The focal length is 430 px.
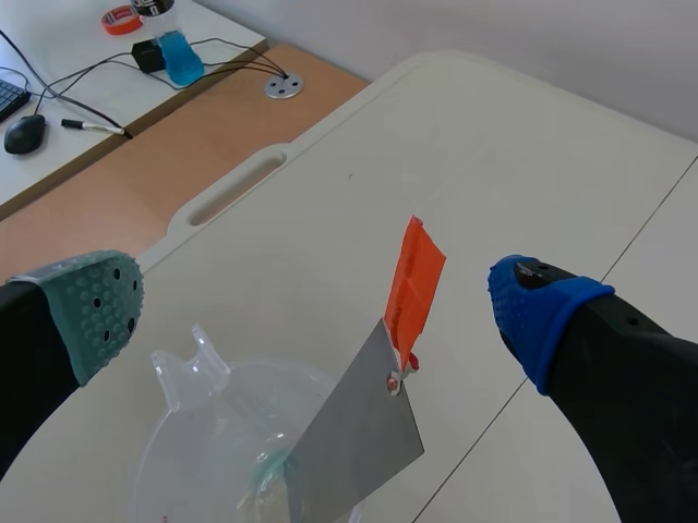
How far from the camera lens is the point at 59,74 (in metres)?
0.89

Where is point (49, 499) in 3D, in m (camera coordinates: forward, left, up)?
(0.251, 0.182, -0.144)

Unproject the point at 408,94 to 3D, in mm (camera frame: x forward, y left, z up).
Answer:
(413, -52, 160)

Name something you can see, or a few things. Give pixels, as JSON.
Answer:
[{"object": "metal plate", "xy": [356, 442]}]

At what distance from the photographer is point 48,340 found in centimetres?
8.1

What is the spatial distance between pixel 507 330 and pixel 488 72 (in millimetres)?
383

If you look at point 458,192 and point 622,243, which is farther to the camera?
point 458,192

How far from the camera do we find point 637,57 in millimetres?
431

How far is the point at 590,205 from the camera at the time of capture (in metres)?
0.32

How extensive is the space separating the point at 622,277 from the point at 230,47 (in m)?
0.87

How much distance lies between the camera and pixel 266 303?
0.31 metres

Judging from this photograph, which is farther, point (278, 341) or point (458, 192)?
point (458, 192)

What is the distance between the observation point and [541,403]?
250 mm

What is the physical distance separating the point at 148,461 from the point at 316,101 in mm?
652

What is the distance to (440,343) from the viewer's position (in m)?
0.28

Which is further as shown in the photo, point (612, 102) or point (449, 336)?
point (612, 102)

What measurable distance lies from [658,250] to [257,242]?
0.955 feet

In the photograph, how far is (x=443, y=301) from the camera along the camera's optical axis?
0.961 ft
